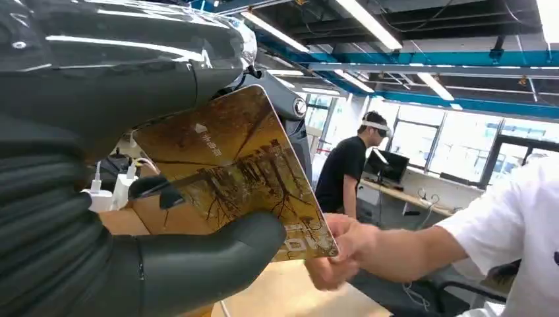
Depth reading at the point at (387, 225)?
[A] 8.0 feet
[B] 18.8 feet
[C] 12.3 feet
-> A
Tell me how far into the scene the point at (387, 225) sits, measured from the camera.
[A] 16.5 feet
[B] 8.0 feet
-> B
